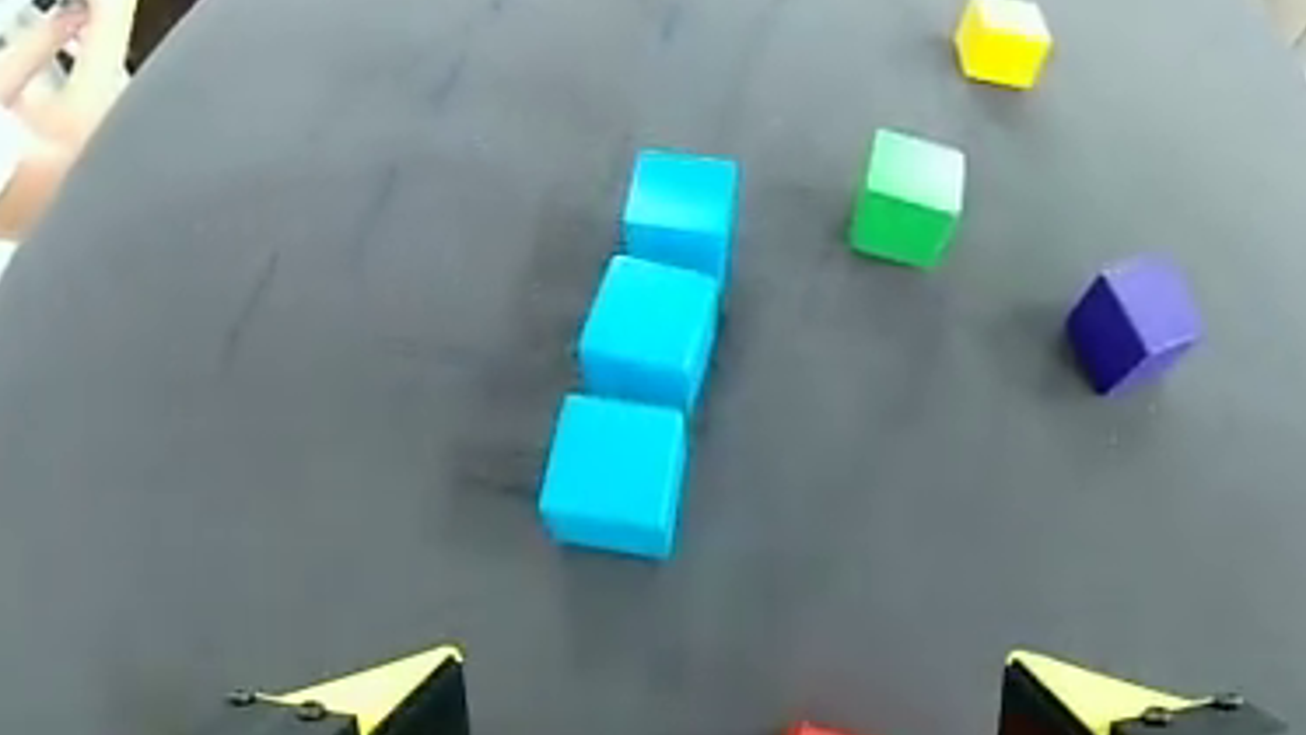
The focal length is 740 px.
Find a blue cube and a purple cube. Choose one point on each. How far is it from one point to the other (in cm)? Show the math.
Blue cube: at (614, 449), depth ≈ 17.4 cm
Purple cube: at (1136, 323), depth ≈ 20.0 cm
Offset in the image plane ≈ 15.5 cm
Depth offset = 20.0 - 17.4 = 2.6 cm
Total distance = √(offset in the image plane² + depth offset²) = √(15.5² + 2.6²) = 15.7 cm
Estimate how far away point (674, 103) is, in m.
0.270
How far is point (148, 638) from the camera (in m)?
0.165
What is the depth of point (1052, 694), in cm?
8.8
